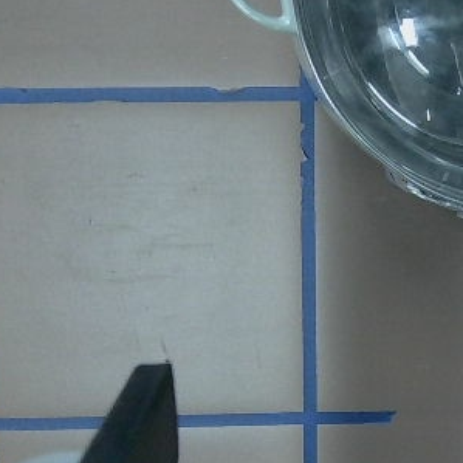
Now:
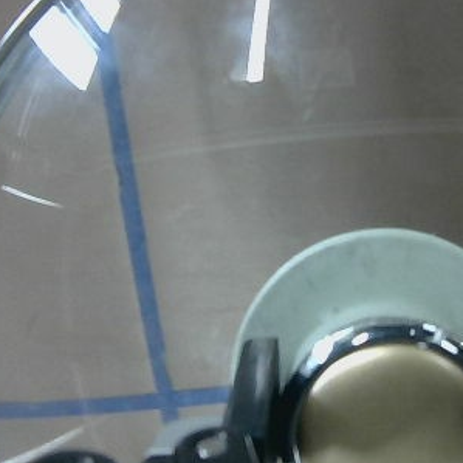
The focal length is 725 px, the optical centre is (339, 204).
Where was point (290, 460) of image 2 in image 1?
moved
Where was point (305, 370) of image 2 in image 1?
moved
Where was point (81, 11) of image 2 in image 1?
out of view
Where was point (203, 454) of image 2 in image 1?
on the gripper
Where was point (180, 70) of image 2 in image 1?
out of view
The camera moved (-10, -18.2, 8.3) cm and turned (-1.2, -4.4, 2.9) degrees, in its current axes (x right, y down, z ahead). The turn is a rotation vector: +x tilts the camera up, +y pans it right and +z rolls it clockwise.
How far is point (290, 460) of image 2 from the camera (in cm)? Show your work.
In image 1: it moved, so can't triangulate
Depth by eye: about 14.0 cm
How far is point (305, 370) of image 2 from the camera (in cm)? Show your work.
In image 1: it moved, so can't triangulate
Depth by eye: about 14.1 cm
